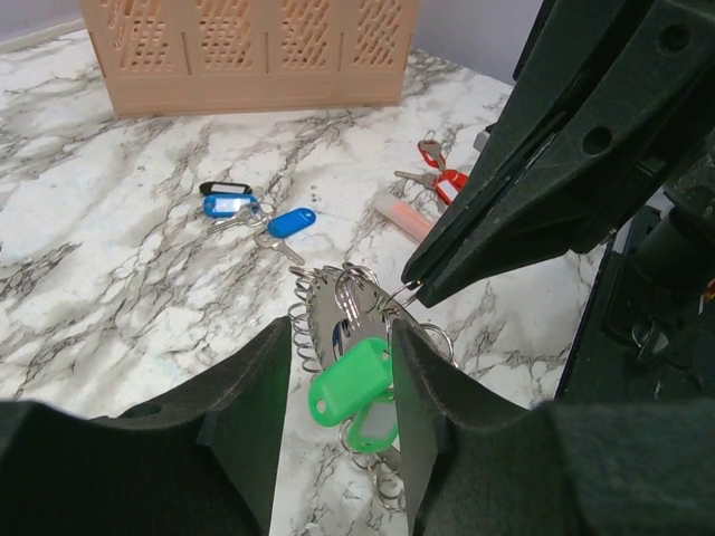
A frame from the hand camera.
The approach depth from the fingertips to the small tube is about 8.2 inches.
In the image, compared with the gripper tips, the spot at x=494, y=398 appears lower.
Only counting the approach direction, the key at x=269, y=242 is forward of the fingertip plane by 7.2 inches.
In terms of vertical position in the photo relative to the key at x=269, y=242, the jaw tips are further down.
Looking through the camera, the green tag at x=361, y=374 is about 7.0 inches away.
